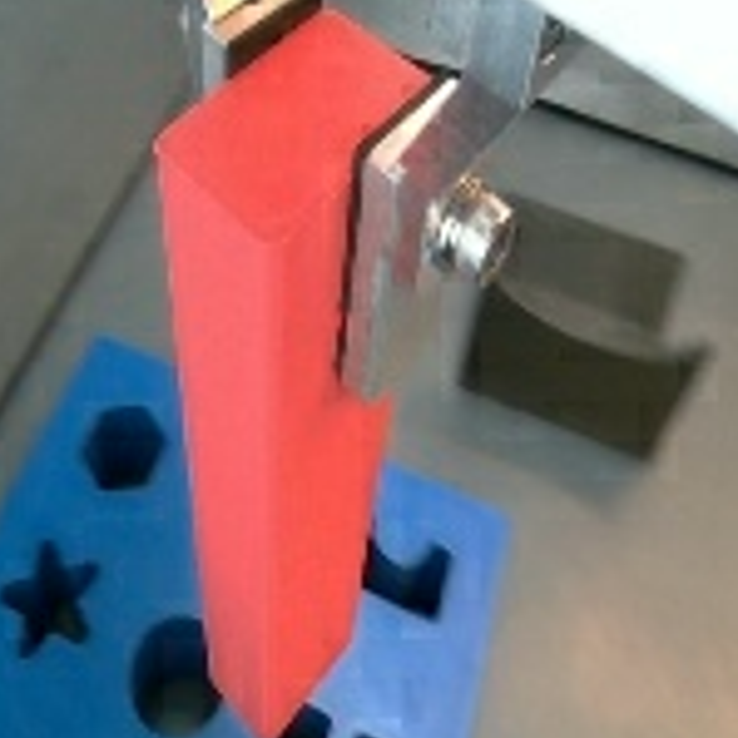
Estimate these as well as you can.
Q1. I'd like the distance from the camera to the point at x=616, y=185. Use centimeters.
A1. 60.4 cm

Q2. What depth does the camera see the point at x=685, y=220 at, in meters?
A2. 0.593 m

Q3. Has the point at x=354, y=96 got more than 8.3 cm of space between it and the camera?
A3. Yes

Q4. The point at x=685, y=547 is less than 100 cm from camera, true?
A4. Yes

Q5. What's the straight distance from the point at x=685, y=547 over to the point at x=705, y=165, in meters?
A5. 0.269 m

